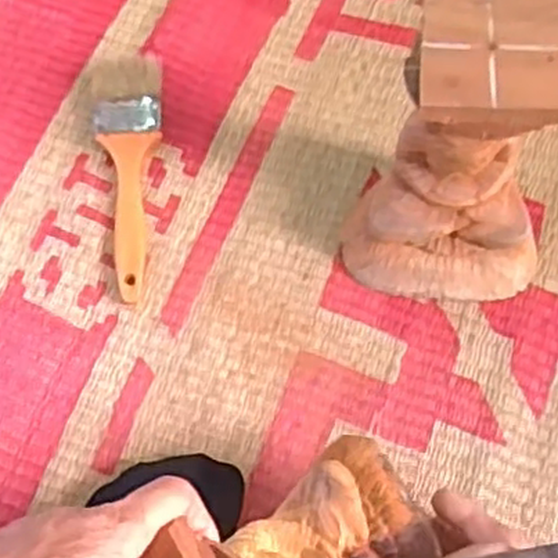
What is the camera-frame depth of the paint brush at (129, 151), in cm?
57.9
